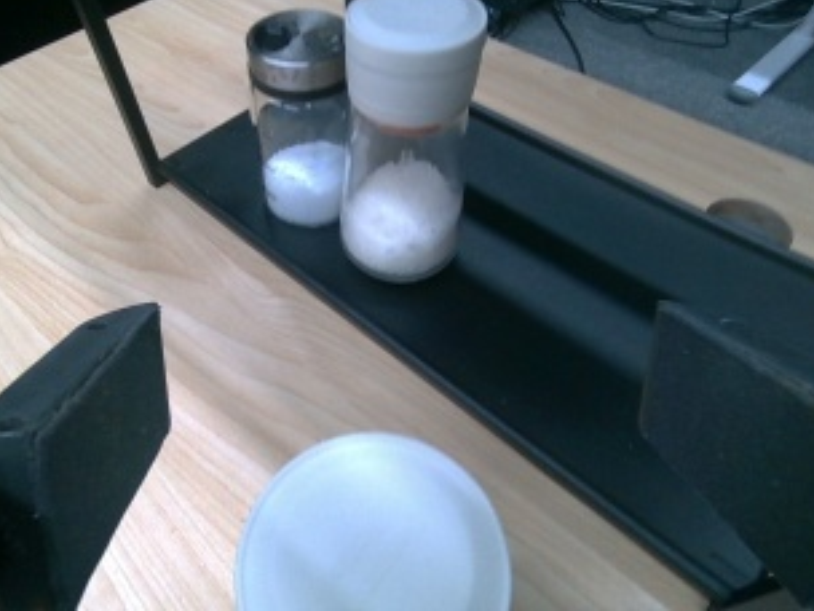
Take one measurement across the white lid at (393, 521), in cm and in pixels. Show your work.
Physical span: about 5.2 cm
Opposite edges: (247, 521), (499, 521)
Span in the image = 499 - 247 = 252 px
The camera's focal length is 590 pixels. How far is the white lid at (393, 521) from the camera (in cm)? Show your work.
Depth = focal length * physical span / span in the image = 590 * 5.2 / 252 = 12.2 cm
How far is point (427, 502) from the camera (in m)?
0.123
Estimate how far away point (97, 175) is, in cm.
40.2
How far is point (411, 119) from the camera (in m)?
0.235
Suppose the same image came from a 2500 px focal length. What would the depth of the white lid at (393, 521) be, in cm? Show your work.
Depth = focal length * physical span / span in the image = 2500 * 5.2 / 252 = 51.6 cm
